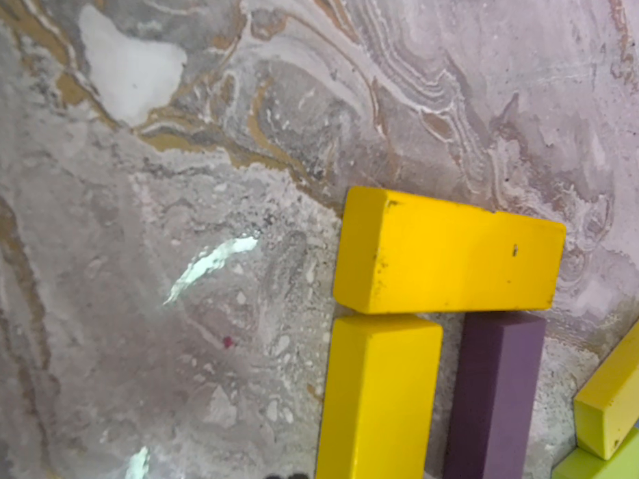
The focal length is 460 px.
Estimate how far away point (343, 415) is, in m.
0.12
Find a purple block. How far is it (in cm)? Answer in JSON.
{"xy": [504, 337], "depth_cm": 15.1}
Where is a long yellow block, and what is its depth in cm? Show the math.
Position in the image: (426, 254)
Opposite edges: (441, 311), (458, 204)
Apparent span = √((458 − 441)² + (311 − 204)²) = 108 px
Real span ≈ 2.9 cm
Depth = focal length × real span / apparent span = 460 × 2.9 / 108 = 12.4 cm
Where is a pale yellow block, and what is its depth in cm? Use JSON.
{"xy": [627, 380], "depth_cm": 21.7}
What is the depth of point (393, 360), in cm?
12.3
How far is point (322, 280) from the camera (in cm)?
12.5
